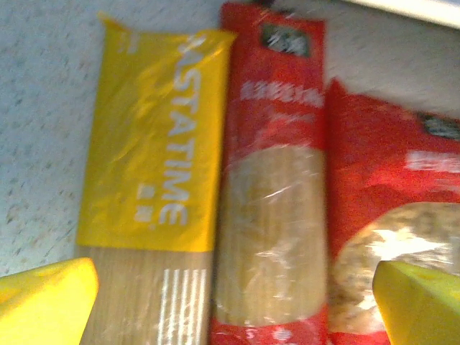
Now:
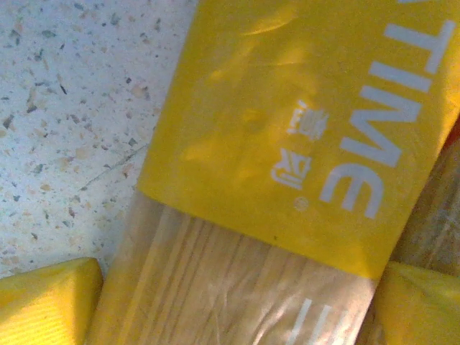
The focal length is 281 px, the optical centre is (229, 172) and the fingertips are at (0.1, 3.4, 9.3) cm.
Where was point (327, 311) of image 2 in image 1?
[177, 272]
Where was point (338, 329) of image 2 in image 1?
[185, 280]
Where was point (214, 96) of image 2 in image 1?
[101, 191]
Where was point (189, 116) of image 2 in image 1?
[92, 203]
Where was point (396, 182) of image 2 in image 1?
[191, 207]
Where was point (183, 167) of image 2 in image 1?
[94, 226]
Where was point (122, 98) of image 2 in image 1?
[59, 202]
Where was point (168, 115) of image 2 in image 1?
[84, 204]
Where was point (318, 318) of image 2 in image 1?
[174, 276]
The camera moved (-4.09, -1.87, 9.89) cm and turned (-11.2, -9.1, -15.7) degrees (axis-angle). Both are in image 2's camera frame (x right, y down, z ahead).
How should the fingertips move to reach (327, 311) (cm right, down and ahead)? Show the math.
In image 1: (177, 272)
Lens distortion: small
Without the rotation = (177, 272) rotated by (11.2, 9.1, 15.7) degrees = (207, 202)
Disparity in x = 207 - 327 = -120 px
Pixels from centre = 207 - 229 = -22 px
Depth = (focal length · move right - pixels from centre · move ahead) / disparity = (281 · (-4.09) - (-22) · 9.89) / (-120) = (-1149.29 - (-217.58)) / (-120) = -931.71 / (-120) = 7.8 cm
Right of the camera = (x - centre x) · depth / focal length = (327 - 229) · 7.8 / 281 = 2.7 cm
Down from the camera = (y - centre y) · depth / focal length = (311 - 172) · 7.8 / 281 = 3.9 cm
Offset = (right, down, depth) - fingertips = (2.7, 3.9, 7.8) - (0.1, 3.4, 9.3) = (2.6, 0.5, -1.5) cm
Would closing now pinch that exact spot? maybe
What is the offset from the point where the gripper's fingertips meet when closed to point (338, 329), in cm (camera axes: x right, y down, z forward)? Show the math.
In image 1: (185, 280)
Lens distortion: small
Without the rotation = (185, 280) rotated by (11.2, 9.1, 15.7) degrees = (212, 211)
Disparity in x = 212 - 338 = -126 px
Pixels from centre = 212 - 229 = -17 px
Depth = (focal length · move right - pixels from centre · move ahead) / disparity = (281 · (-4.09) - (-17) · 9.89) / (-126) = (-1149.29 - (-168.13)) / (-126) = -981.16 / (-126) = 7.8 cm
Right of the camera = (x - centre x) · depth / focal length = (338 - 229) · 7.8 / 281 = 3.0 cm
Down from the camera = (y - centre y) · depth / focal length = (329 - 172) · 7.8 / 281 = 4.4 cm
Offset = (right, down, depth) - fingertips = (3.0, 4.4, 7.8) - (0.1, 3.4, 9.3) = (2.9, 1.0, -1.5) cm
Would closing now pinch that exact spot? maybe
